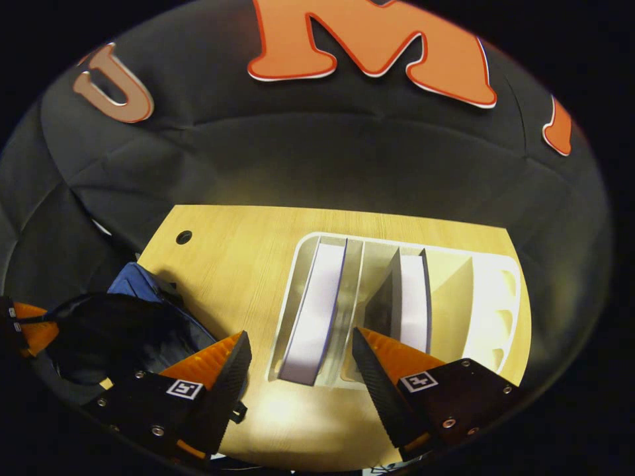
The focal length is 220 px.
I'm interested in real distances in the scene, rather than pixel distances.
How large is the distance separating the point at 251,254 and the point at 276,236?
8.0 cm

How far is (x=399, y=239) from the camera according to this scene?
1.625 ft

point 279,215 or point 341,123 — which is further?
point 279,215

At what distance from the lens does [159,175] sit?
1.418ft

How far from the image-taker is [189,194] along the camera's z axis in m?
0.524

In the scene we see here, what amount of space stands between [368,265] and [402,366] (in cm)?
22.7

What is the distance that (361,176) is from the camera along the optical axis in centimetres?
40.9

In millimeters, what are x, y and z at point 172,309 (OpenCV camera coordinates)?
(-259, 147, 298)

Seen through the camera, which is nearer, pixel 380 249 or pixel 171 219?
pixel 380 249

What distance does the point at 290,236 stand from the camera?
1.665 ft

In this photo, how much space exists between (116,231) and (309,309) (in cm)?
82.2

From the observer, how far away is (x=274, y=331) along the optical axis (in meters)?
0.349

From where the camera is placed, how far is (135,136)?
0.288 meters

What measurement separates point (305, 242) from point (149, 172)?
49.9cm

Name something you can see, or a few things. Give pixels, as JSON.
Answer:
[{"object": "white bookshelf", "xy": [503, 290]}]

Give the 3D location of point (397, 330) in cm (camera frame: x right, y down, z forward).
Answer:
(7.3, 9.1, 16.1)

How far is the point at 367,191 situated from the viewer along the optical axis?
18.04 inches

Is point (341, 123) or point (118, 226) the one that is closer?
point (341, 123)
